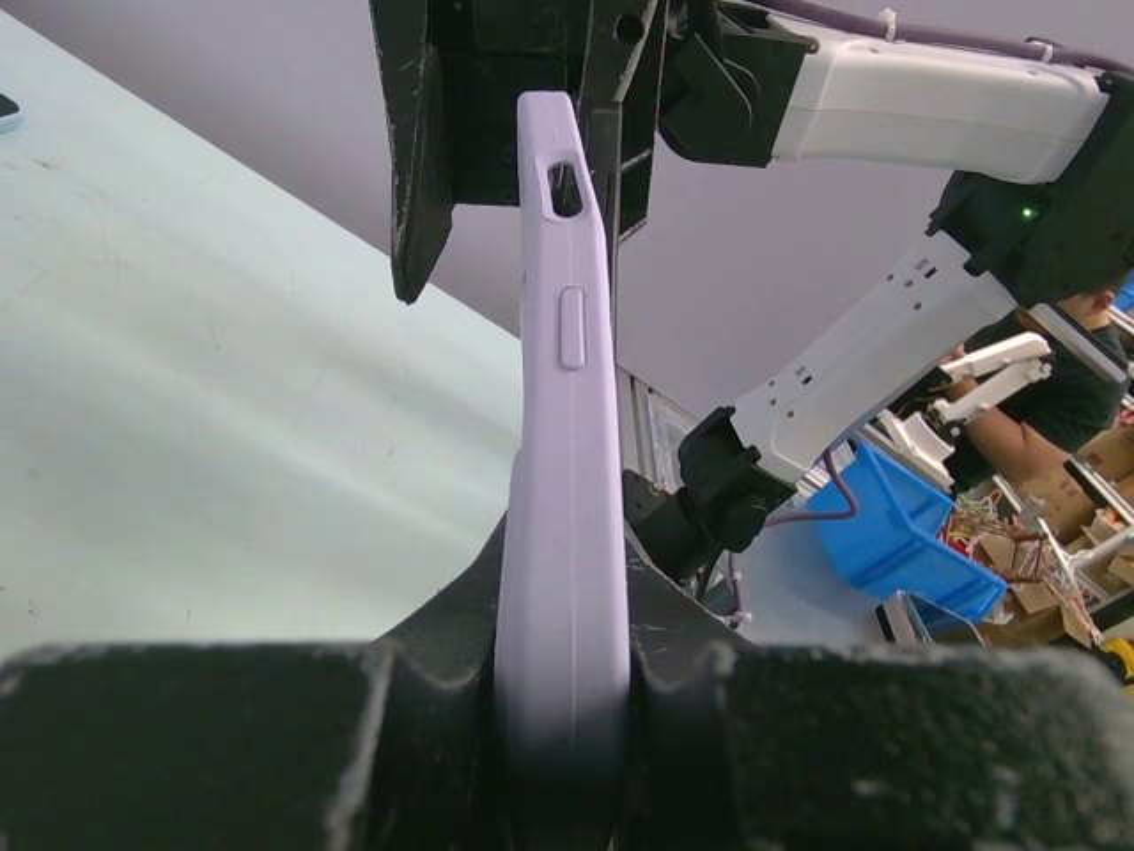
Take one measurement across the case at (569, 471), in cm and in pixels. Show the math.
True size: about 1.2 cm
Edges: (512, 471), (621, 471)
Size in the image = 621 - 512 = 109 px
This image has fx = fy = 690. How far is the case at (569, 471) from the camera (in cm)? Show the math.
Depth = focal length * true size / size in the image = 690 * 1.2 / 109 = 7.6 cm
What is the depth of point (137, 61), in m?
0.656
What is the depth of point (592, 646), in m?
0.067
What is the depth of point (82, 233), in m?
0.458
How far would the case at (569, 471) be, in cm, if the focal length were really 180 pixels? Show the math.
Depth = focal length * true size / size in the image = 180 * 1.2 / 109 = 2.0 cm
